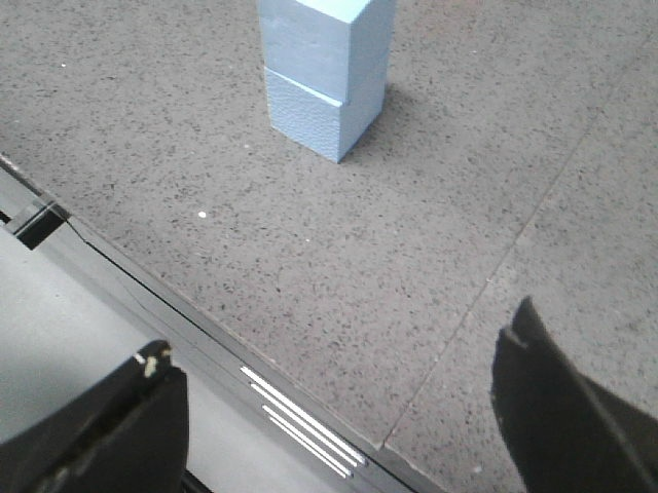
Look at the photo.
From where this photo was taken, how far away is the spot at pixel (389,244) in centimeters?
33.0 centimetres
Farther one, the spot at pixel (628,212) or the spot at pixel (574,28)?
the spot at pixel (574,28)
how far away is the spot at pixel (553,24) from the camera in this shot
I need it in centimeters.
43.3 centimetres
the spot at pixel (488,387) vs the spot at pixel (607,89), which is further away
the spot at pixel (607,89)
Distance of the spot at pixel (409,152) from the lens in centimeters?
36.5 centimetres
I need the actual distance from the spot at pixel (488,387) to the spot at pixel (628,212), not the on-screen one. I need it in centimeters.
16.2 centimetres
